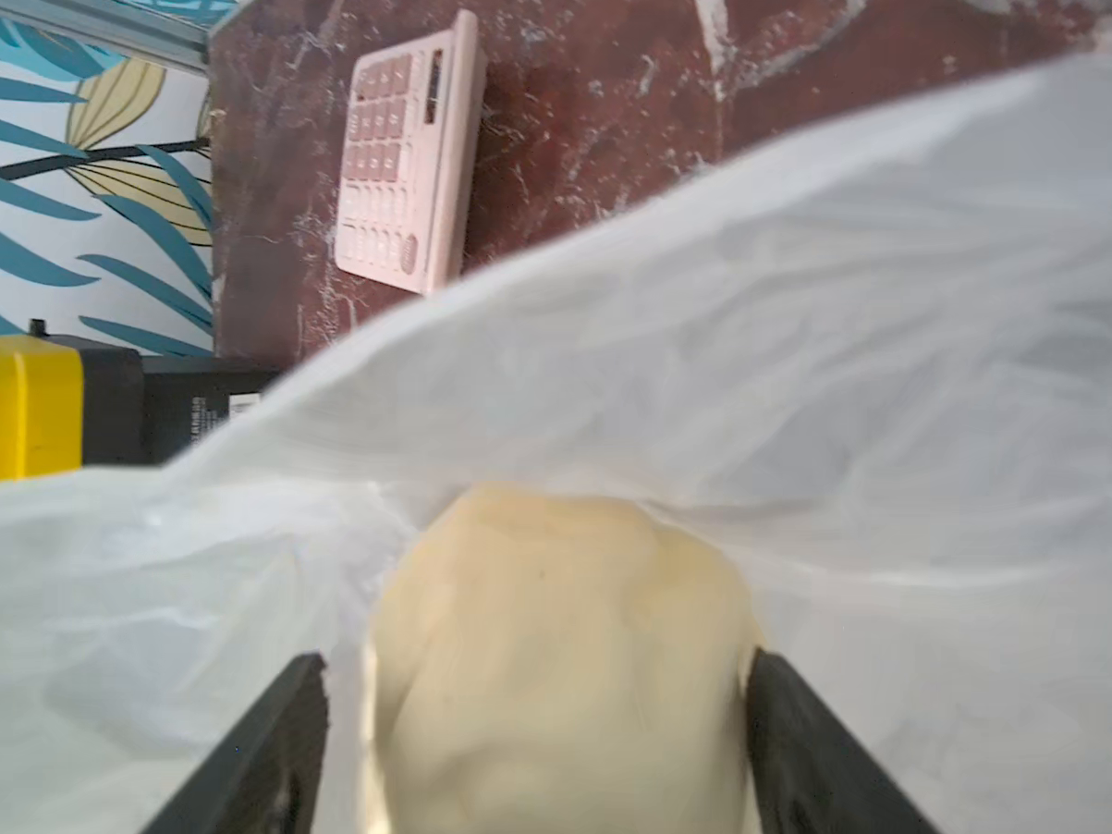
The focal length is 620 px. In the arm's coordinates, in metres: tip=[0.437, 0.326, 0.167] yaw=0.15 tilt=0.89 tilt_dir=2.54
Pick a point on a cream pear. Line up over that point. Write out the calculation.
Cream pear: pixel (560, 709)
Where the gripper would land: (534, 687)
Offset right in the picture ~ 0.009 m
Offset up in the picture ~ 0.002 m
Picture right, in the arm's axes = (cos(yaw), sin(yaw)) = (cos(0.15), sin(0.15)) = (0.989, 0.149)
Picture up, in the arm's axes = (-sin(yaw), cos(yaw)) = (-0.149, 0.989)
Move = offset right * picture right + offset up * picture up = 0.009 * (0.989, 0.149) + 0.002 * (-0.149, 0.989) = (0.009, 0.003) m
Target = tip + move = (0.437, 0.326) + (0.009, 0.003) = (0.446, 0.329) m
Length of the move = sqrt(0.009**2 + 0.003**2) = 0.009 m
Lined up already (within 0.02 m)? 0.009 < 0.02, so yes
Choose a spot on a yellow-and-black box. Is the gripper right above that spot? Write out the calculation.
Yellow-and-black box: pixel (22, 409)
Where the gripper would land: (534, 687)
Offset right in the picture ~ -0.336 m
Offset up in the picture ~ 0.035 m
Picture right, in the arm's axes = (cos(yaw), sin(yaw)) = (cos(0.15), sin(0.15)) = (0.989, 0.149)
Picture up, in the arm's axes = (-sin(yaw), cos(yaw)) = (-0.149, 0.989)
Move = offset right * picture right + offset up * picture up = -0.336 * (0.989, 0.149) + 0.035 * (-0.149, 0.989) = (-0.338, -0.015) m
Target = tip + move = (0.437, 0.326) + (-0.338, -0.015) = (0.099, 0.311) m
Length of the move = sqrt((-0.338)**2 + (-0.015)**2) = 0.338 m
Lined up (within 0.02 m)? 0.338 >= 0.02, so no
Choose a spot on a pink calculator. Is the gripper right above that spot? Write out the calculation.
Pink calculator: pixel (411, 150)
Where the gripper would land: (534, 687)
Offset right in the picture ~ -0.187 m
Offset up in the picture ~ 0.158 m
Picture right, in the arm's axes = (cos(yaw), sin(yaw)) = (cos(0.15), sin(0.15)) = (0.989, 0.149)
Picture up, in the arm's axes = (-sin(yaw), cos(yaw)) = (-0.149, 0.989)
Move = offset right * picture right + offset up * picture up = -0.187 * (0.989, 0.149) + 0.158 * (-0.149, 0.989) = (-0.208, 0.128) m
Target = tip + move = (0.437, 0.326) + (-0.208, 0.128) = (0.229, 0.454) m
Length of the move = sqrt((-0.208)**2 + 0.128**2) = 0.244 m
Lined up (within 0.02 m)? 0.244 >= 0.02, so no
